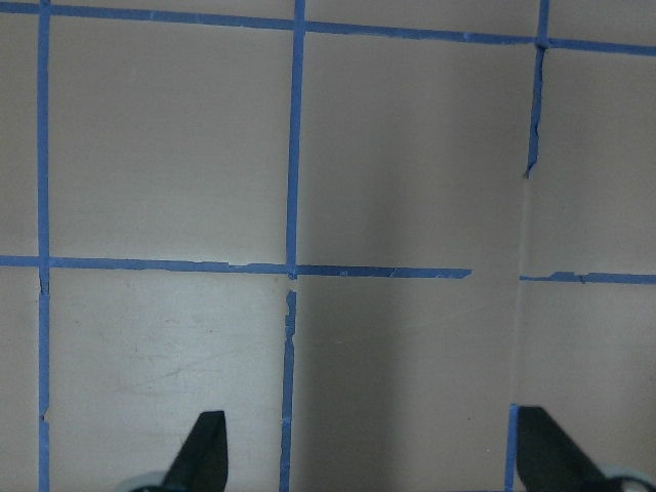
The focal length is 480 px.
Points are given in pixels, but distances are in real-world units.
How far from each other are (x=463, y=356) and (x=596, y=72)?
1.061 ft

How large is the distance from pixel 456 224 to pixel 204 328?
27.7cm

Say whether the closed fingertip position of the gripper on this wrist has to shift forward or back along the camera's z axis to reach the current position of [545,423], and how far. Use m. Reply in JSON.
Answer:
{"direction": "back", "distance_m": 0.030}

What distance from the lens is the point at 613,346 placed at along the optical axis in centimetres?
51.1

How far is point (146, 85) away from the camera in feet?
1.502

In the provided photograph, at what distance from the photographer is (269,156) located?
1.545 feet

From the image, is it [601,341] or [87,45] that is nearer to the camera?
[87,45]

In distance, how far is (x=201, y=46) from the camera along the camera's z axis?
45.9 centimetres

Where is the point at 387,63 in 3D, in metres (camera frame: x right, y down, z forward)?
(0.057, -0.184, 0.472)

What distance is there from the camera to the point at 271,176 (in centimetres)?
47.2

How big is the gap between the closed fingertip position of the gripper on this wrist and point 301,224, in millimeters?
330

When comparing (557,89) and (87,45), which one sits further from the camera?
(557,89)

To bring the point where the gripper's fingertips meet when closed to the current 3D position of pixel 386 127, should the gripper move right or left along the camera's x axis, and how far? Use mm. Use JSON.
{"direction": "right", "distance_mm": 44}

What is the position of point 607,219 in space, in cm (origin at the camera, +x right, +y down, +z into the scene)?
(29.1, -3.0, 50.0)

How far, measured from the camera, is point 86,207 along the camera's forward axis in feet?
1.516

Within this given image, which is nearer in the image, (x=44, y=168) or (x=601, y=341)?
(x=44, y=168)

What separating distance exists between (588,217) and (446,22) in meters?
0.250

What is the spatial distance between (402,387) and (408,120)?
0.275 m

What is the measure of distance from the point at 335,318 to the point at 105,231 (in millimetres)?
243

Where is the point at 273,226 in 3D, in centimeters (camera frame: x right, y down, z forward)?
(-5.8, -2.2, 47.6)

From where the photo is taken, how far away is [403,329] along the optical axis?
49.3 cm

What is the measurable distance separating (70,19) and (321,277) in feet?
1.128

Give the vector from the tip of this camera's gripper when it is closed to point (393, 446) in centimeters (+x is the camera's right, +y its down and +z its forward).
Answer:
(5.3, 15.1, 34.0)

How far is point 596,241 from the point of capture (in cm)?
50.1

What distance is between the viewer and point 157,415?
0.481 metres
